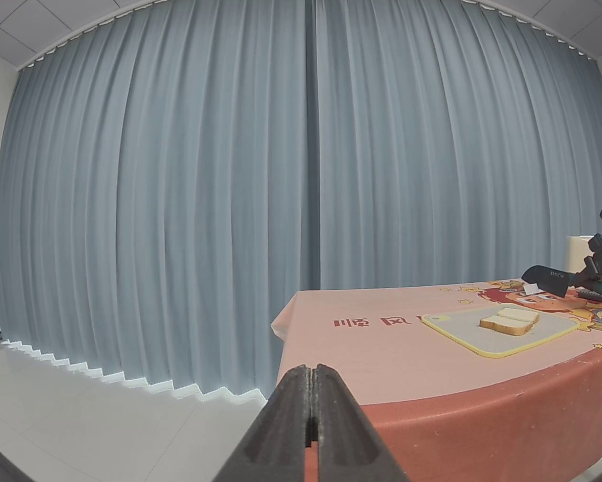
### Give me the depth of point <246, 248>. Answer in m.
1.29 meters

### What distance is point <363, 259> from the camera at? Answer in m.
1.23 meters

### Please verify whether the lens is less than 2.9 meters from point <217, 277>. Reply YES or NO.
YES

### What depth would a depth sensor at the camera report for point <277, 170>? Answer in m.
1.26 meters

### Measure the straight-line distance from point <331, 22> to point <246, 248>. Answer in m.
1.54 meters

